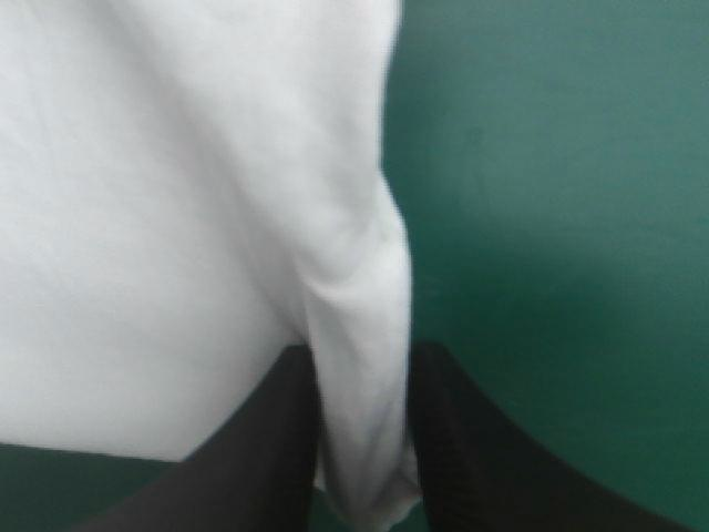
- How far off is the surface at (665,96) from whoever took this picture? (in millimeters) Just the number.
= 100
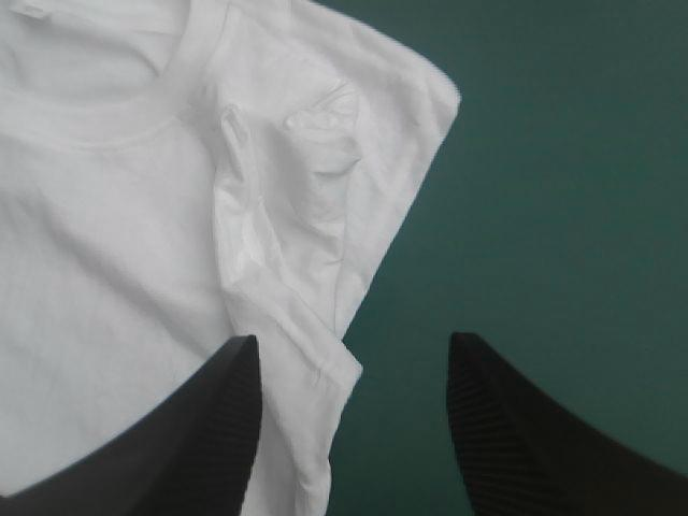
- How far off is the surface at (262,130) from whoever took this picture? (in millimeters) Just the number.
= 303
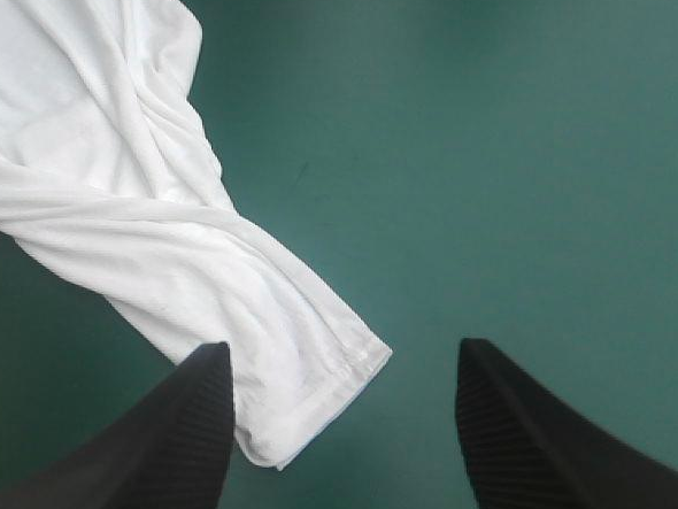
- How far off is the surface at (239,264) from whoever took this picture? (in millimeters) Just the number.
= 367
